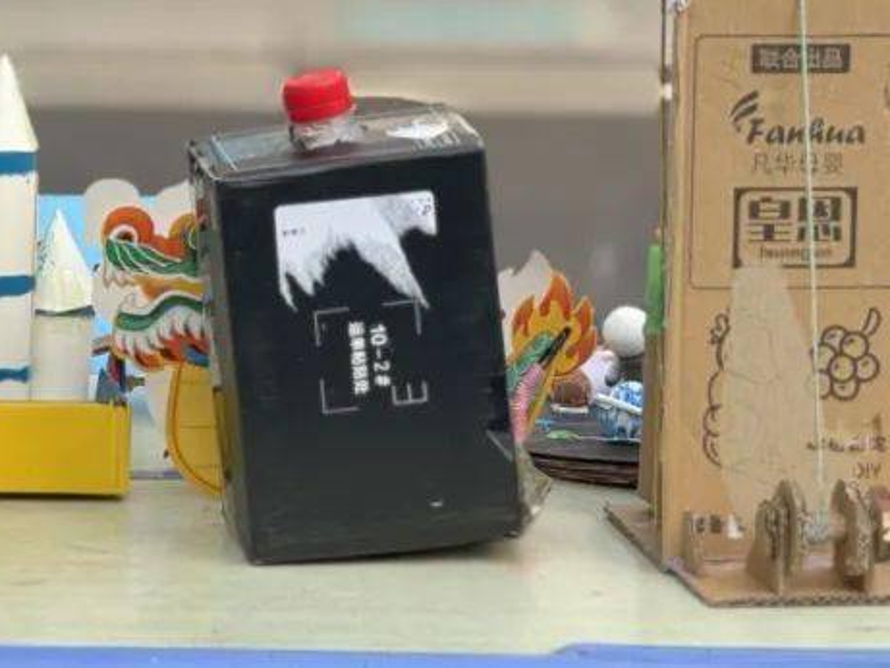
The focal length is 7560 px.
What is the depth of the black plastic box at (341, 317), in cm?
514.2
